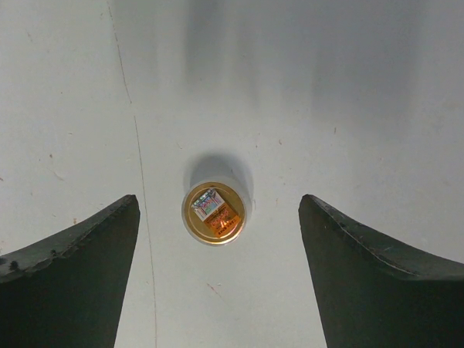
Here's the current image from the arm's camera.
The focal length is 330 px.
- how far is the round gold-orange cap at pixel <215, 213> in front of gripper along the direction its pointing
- 0.7 in
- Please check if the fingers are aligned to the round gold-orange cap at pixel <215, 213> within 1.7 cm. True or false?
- false
